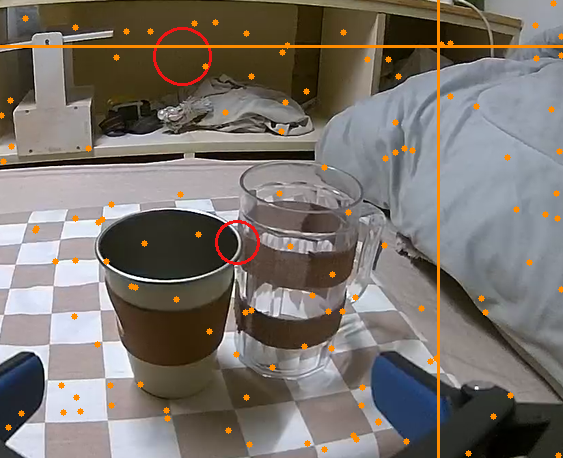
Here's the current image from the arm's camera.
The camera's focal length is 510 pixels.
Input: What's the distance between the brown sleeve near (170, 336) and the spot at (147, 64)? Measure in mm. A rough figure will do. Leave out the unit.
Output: 861
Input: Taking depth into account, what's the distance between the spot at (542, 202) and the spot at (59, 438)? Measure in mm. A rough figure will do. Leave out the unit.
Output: 490
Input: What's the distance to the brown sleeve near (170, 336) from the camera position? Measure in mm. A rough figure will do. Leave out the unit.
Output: 279
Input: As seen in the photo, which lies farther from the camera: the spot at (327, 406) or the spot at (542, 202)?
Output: spot at (542, 202)
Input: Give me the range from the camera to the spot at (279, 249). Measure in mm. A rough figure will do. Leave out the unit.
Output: 296
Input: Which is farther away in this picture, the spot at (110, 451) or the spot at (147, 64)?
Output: spot at (147, 64)
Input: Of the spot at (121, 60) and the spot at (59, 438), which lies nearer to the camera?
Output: spot at (59, 438)
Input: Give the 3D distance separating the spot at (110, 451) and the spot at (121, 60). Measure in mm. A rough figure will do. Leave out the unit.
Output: 894
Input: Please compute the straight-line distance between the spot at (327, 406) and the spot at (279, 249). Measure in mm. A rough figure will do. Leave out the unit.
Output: 114
